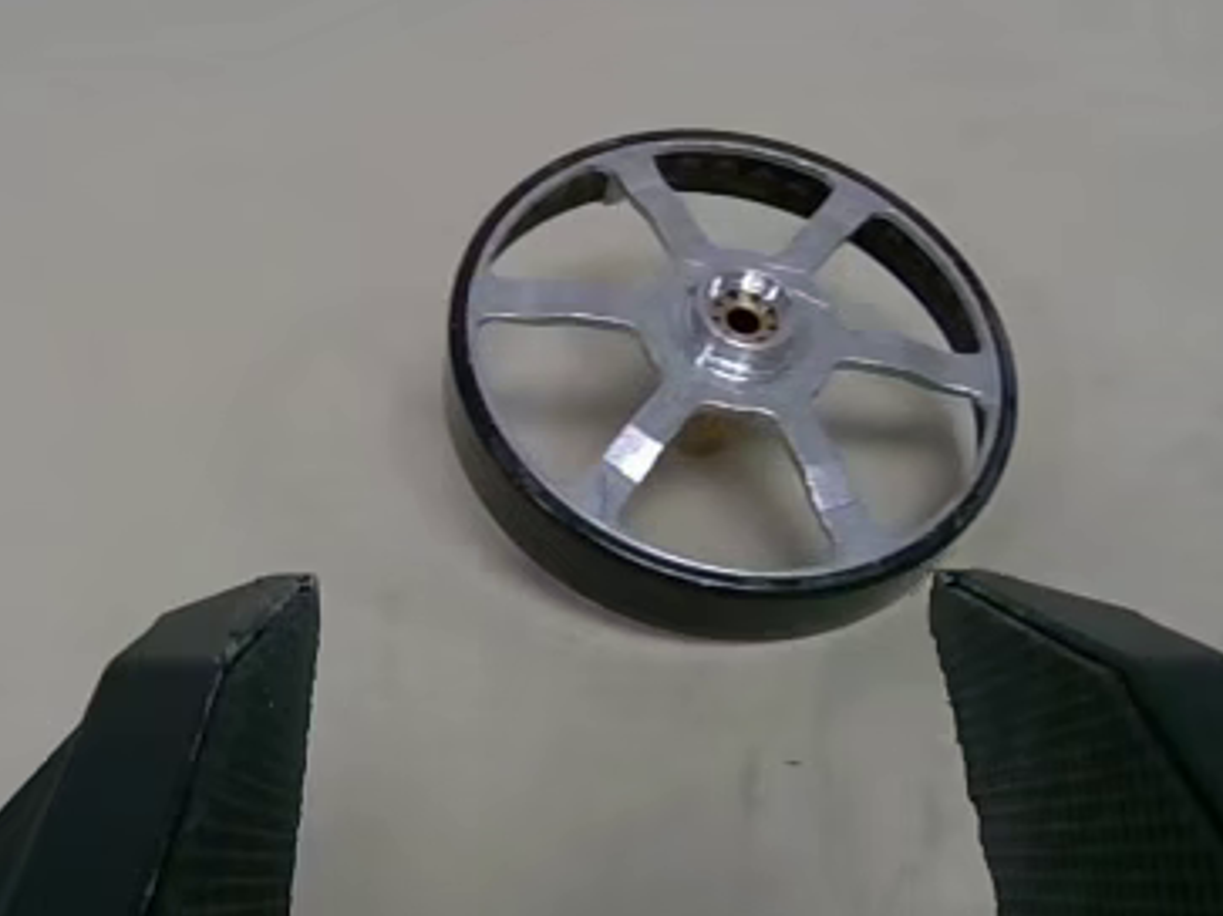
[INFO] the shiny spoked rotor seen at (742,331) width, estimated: 7.1 centimeters
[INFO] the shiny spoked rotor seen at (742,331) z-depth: 16.6 centimeters
